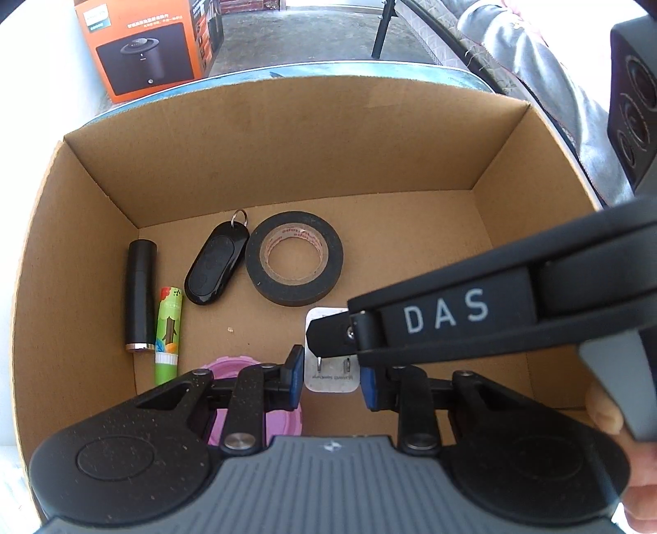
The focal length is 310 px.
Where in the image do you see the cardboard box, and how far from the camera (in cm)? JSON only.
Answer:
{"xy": [288, 136], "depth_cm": 17.0}

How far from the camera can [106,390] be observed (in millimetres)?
131

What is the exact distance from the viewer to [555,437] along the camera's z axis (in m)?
0.052

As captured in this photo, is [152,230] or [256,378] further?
[152,230]

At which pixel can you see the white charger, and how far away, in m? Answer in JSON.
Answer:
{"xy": [329, 376], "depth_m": 0.135}

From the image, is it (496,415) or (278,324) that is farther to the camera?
(278,324)

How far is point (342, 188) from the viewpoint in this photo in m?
0.231

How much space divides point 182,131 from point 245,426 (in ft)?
0.512

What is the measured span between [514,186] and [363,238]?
0.131m

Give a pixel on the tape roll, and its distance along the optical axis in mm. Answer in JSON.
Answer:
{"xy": [294, 263], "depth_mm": 218}

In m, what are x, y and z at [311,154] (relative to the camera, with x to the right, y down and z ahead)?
(-0.013, -0.083, 0.188)

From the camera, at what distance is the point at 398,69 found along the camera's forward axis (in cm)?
32.8

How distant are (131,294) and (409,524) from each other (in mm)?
205

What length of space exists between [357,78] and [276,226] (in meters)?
0.113

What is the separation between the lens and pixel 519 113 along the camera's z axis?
0.552 feet

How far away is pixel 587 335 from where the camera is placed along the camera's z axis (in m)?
0.034

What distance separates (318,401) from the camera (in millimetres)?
188

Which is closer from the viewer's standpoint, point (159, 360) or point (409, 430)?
point (409, 430)

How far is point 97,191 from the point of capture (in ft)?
0.479

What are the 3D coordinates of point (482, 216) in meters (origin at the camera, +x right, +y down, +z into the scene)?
(0.139, -0.059, 0.251)
